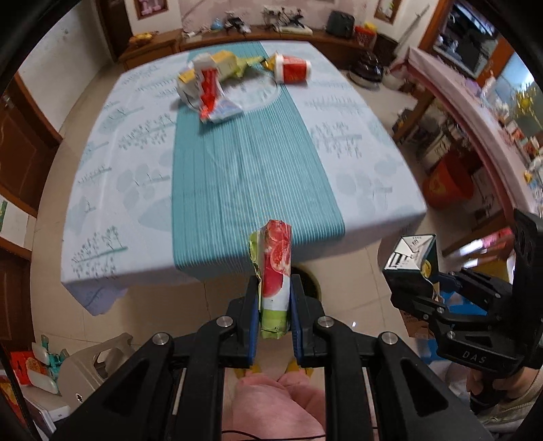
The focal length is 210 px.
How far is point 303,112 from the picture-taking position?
345 mm

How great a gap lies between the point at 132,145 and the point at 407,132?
1.504 meters

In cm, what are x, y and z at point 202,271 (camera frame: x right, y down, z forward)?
(-9.1, 5.6, 26.7)

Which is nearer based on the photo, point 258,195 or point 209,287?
point 258,195

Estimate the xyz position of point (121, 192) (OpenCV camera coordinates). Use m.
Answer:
(-0.238, -0.059, 0.268)

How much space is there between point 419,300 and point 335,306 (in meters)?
0.788

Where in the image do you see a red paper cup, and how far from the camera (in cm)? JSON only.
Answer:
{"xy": [293, 69], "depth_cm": 34.6}

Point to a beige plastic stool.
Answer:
(91, 366)

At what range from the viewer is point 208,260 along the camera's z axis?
249mm

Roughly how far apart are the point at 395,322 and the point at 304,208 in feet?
3.032

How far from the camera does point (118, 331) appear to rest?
0.729 meters

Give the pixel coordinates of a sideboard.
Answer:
(234, 35)

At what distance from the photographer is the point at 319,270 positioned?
89.2cm

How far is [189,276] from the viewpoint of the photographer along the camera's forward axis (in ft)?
0.891

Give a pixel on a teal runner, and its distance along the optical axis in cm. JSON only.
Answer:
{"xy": [247, 163], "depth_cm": 29.5}

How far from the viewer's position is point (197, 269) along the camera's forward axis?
257 millimetres

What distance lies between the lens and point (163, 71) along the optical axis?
1.305 ft

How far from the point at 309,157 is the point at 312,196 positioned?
0.070 meters

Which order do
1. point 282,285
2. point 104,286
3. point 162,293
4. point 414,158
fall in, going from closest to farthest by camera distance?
point 282,285, point 104,286, point 162,293, point 414,158

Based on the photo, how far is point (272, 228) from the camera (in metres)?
0.116

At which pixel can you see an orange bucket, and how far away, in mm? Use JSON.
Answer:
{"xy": [447, 183], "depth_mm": 867}

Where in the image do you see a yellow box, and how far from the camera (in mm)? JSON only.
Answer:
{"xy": [223, 62], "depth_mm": 305}

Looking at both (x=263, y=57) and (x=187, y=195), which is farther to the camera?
(x=263, y=57)
